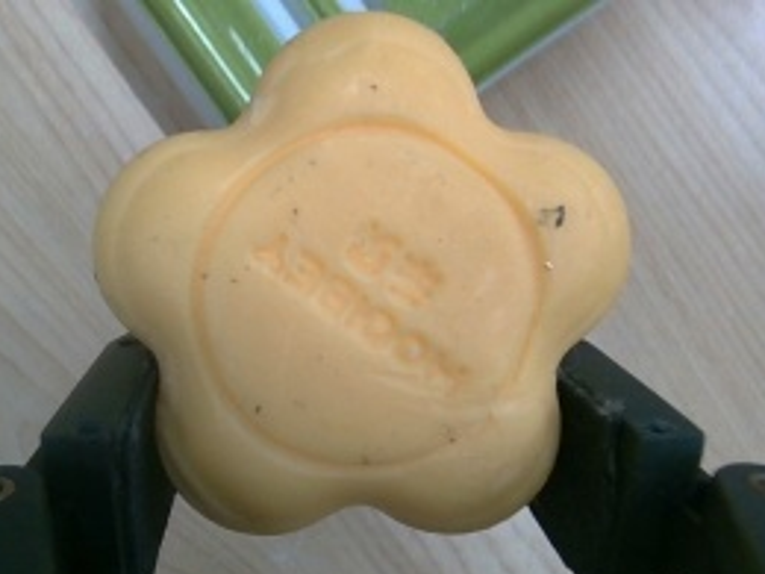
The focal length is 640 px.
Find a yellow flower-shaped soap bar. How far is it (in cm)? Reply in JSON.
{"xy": [363, 248], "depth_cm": 6.8}
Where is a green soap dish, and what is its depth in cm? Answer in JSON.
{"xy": [216, 36], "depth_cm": 11.9}
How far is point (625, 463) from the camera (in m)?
0.072
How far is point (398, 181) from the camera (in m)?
0.067
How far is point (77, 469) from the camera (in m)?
0.069
